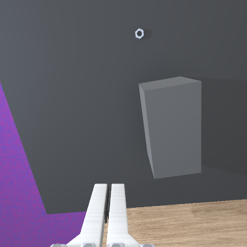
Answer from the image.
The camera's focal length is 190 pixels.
claw alignment to the block: 6.4 cm to the right, 2.5 cm up
fingertip-to-nut distance: 19.4 cm
end effector to the block axial: 7.6 cm
